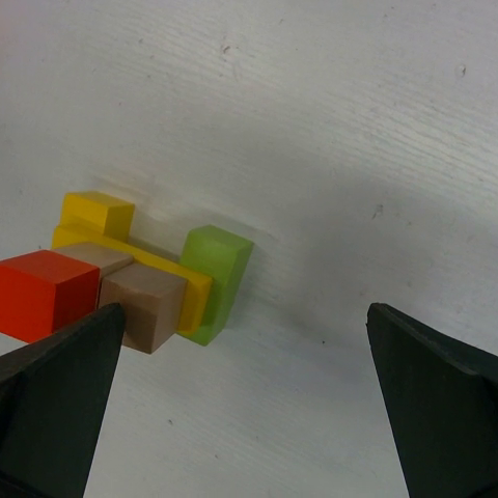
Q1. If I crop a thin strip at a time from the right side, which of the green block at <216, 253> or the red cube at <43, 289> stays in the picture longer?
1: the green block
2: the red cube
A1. 2: the red cube

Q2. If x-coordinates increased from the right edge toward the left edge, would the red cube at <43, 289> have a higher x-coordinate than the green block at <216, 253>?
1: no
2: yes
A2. 2: yes

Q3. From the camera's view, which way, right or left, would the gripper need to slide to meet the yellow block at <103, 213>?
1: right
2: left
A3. 2: left

